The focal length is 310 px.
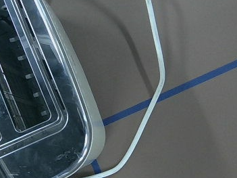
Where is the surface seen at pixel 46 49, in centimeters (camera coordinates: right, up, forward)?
(-6.9, 3.8, 30.4)

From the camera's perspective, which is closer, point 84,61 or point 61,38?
point 61,38

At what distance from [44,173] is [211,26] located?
1.097 feet

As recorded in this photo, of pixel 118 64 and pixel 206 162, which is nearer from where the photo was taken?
pixel 206 162

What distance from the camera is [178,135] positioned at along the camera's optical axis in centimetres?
46.3

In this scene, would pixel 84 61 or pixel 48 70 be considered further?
pixel 84 61

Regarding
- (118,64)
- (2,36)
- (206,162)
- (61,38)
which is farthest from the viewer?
(118,64)

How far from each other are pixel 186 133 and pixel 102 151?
0.418 ft

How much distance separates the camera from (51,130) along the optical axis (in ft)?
0.952

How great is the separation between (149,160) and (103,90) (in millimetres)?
126

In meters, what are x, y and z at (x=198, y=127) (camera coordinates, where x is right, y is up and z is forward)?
(0.117, -0.057, 0.463)

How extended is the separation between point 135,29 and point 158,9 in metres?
0.046

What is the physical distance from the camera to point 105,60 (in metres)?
0.487

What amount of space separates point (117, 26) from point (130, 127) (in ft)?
0.516

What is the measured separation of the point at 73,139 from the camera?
0.288 meters

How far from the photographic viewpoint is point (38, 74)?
301 mm

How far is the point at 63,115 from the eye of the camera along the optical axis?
294 millimetres

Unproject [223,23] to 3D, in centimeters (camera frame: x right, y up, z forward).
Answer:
(15.5, 9.6, 48.5)

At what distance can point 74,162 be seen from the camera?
28.6 cm

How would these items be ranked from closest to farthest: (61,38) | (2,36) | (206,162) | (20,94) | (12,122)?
1. (12,122)
2. (61,38)
3. (20,94)
4. (2,36)
5. (206,162)

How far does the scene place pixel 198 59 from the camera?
0.479 m

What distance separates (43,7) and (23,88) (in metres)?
0.107

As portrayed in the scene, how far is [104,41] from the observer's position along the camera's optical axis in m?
0.491
